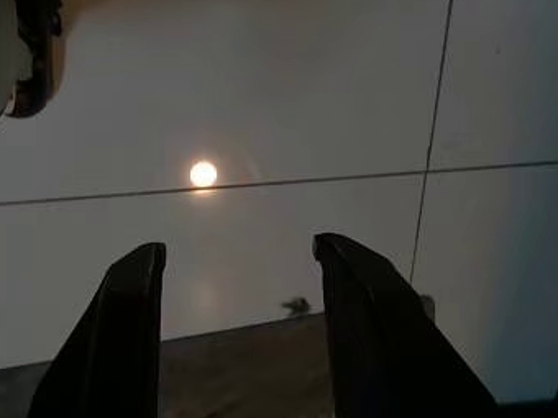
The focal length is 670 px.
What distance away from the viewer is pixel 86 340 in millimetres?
79

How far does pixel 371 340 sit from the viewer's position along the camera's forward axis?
0.085 meters

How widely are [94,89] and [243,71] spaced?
0.132 metres

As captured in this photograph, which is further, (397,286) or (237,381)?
(237,381)

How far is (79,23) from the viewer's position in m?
0.530

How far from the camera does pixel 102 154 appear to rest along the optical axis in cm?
59.2

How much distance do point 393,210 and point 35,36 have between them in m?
0.379

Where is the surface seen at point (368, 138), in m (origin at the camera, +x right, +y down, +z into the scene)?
(0.082, -0.067, 0.636)

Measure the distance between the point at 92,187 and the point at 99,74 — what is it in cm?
11.0

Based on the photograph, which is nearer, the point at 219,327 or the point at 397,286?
the point at 397,286

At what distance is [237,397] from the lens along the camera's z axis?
0.760 meters

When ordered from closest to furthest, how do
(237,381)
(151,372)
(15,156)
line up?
(151,372)
(15,156)
(237,381)

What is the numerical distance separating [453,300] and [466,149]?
17.5cm

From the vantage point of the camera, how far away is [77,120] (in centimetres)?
57.1

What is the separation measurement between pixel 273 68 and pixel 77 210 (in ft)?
0.739

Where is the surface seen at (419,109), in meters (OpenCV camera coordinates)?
(0.128, -0.093, 0.633)

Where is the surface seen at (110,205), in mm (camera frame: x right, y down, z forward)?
(-159, -3, 619)

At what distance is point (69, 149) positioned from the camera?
1.912 ft

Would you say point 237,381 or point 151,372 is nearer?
point 151,372

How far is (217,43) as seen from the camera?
1.848 feet

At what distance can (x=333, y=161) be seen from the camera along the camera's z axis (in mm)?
642

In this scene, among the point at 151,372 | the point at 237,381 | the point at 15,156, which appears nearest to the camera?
the point at 151,372

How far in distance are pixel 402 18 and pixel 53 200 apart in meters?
0.355
